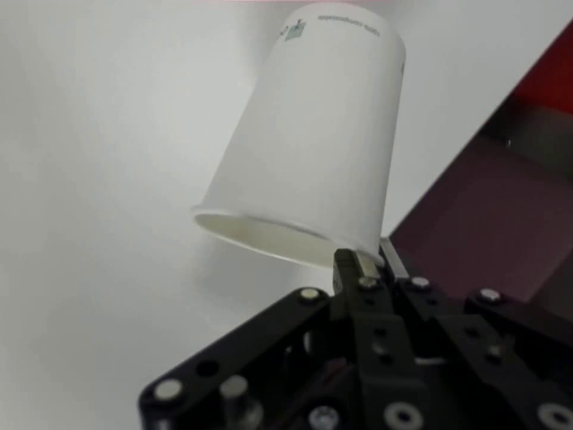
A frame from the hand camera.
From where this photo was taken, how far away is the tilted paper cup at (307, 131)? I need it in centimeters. Its depth is about 14.2cm.
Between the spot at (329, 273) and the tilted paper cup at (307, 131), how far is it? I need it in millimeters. Somewhere around 188mm.
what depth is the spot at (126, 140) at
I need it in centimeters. Roughly 20.5cm from the viewpoint.
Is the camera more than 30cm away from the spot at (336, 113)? No.
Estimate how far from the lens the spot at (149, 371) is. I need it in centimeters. Looks like 28.2cm.
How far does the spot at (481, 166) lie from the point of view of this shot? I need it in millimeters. Depth: 423mm.
